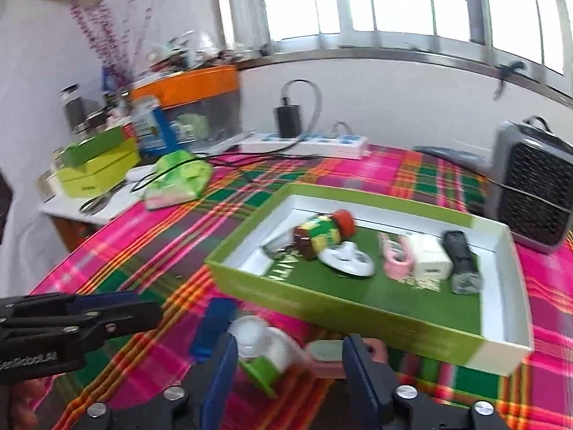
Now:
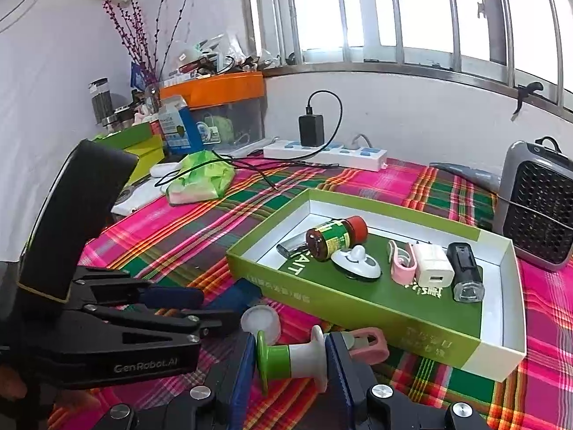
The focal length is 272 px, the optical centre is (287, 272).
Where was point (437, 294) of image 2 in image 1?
[434, 287]
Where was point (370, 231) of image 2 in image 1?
[358, 224]
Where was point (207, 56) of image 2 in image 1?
[178, 53]
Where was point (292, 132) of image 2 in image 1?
[268, 124]
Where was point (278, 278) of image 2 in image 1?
[264, 284]
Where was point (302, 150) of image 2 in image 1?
[280, 142]
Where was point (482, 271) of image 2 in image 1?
[479, 259]
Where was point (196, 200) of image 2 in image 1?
[174, 203]
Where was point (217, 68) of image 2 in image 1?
[189, 65]
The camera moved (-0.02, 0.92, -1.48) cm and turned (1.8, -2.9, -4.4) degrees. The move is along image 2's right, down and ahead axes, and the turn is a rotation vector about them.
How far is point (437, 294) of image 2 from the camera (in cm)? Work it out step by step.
Same point in image 1: (434, 287)
Lens distortion: too large to triangulate
Depth ≈ 20.8 cm
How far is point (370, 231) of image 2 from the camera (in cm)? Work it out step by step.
Same point in image 1: (358, 224)
Lens distortion: small
Corrected for the turn = (358, 224) rotated by (-1.8, 2.9, 4.4) degrees = (376, 238)
Disparity in y = 238 - 231 = 7 px, too small to triangulate
Depth ≈ 28.8 cm
